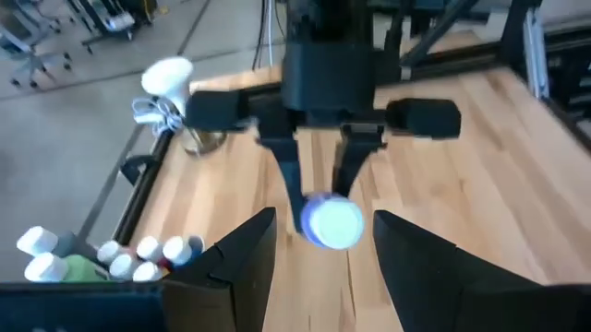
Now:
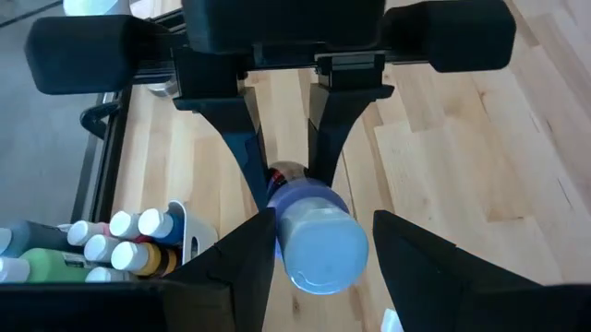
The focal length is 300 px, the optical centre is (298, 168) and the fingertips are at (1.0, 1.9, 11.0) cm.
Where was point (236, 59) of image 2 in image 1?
[292, 120]
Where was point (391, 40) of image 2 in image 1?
[388, 118]
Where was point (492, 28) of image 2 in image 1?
[446, 113]
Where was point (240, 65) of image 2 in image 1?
[294, 124]
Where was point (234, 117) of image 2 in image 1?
[289, 153]
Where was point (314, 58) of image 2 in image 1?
[340, 125]
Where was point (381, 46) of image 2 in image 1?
[382, 121]
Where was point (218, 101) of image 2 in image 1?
[281, 142]
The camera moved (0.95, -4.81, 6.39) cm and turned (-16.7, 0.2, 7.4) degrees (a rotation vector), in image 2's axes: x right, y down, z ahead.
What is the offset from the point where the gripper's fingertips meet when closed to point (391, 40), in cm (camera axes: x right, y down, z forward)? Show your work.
Match in image 1: (388, 118)
Lens distortion: small
Corrected for the turn = (388, 118) rotated by (16.7, -0.2, -7.4) degrees = (382, 8)
Shift in y = 8 - 40 = -32 px
Pixels from centre = 8 - 168 = -160 px
Depth = (focal length × move down - pixels from centre × move ahead) / shift = (300 × (-4.81) - (-160) × 6.39) / (-32) = (-1443 - (-1022.4)) / (-32) = -420.6 / (-32) = 13.1 cm
Right of the camera = (x - centre x) × depth / focal length = (391 - 298) × 13.1 / 300 = 4.1 cm
Down from the camera = (y - centre y) × depth / focal length = (40 - 168) × 13.1 / 300 = -5.6 cm
Offset = (right, down, depth) - fingertips = (4.1, -5.6, 13.1) - (1.0, 1.9, 11.0) = (3.1, -7.5, 2.1) cm
Would closing now pinch that exact spot? no
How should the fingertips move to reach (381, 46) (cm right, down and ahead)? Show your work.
Match in image 1: (382, 121)
Lens distortion: small
Corrected for the turn = (382, 121) rotated by (16.7, -0.2, -7.4) degrees = (376, 13)
Shift in y = 13 - 46 = -33 px
Pixels from centre = 13 - 168 = -155 px
Depth = (focal length × move down - pixels from centre × move ahead) / shift = (300 × (-4.81) - (-155) × 6.39) / (-33) = (-1443 - (-990.45)) / (-33) = -452.55 / (-33) = 13.7 cm
Right of the camera = (x - centre x) × depth / focal length = (381 - 298) × 13.7 / 300 = 3.8 cm
Down from the camera = (y - centre y) × depth / focal length = (46 - 168) × 13.7 / 300 = -5.6 cm
Offset = (right, down, depth) - fingertips = (3.8, -5.6, 13.7) - (1.0, 1.9, 11.0) = (2.8, -7.5, 2.7) cm
Would closing now pinch that exact spot? no
